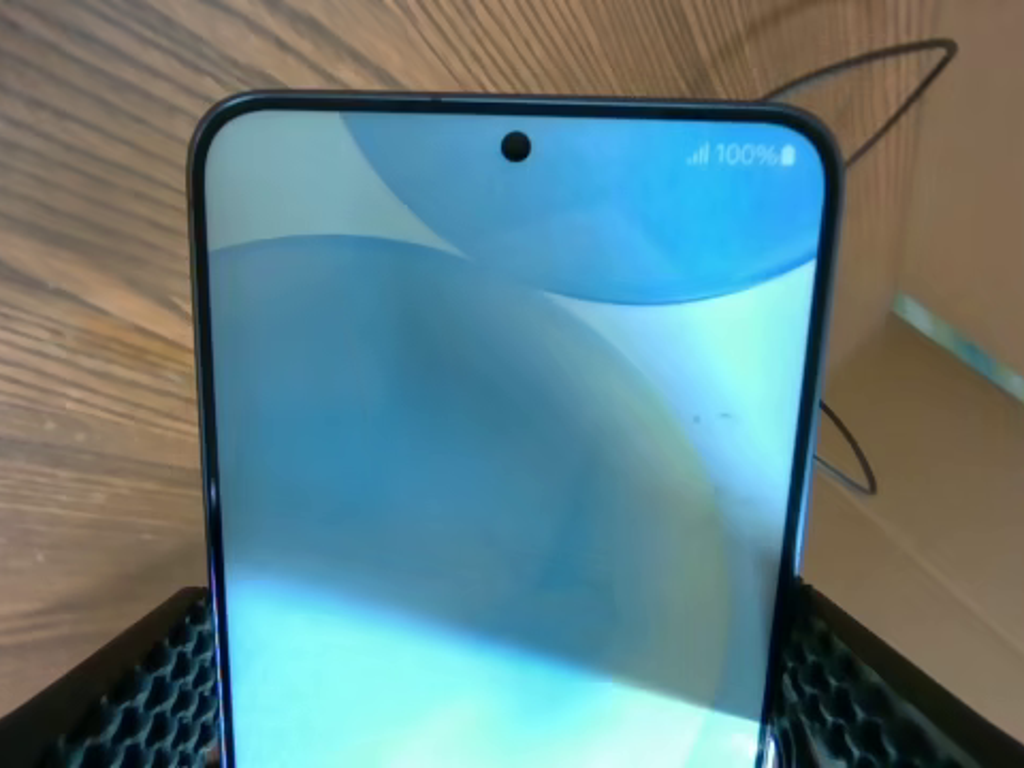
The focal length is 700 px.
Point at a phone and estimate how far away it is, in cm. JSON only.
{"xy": [510, 278], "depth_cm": 8.2}
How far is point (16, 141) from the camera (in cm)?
17.9
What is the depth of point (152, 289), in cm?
23.3
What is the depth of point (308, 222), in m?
0.080
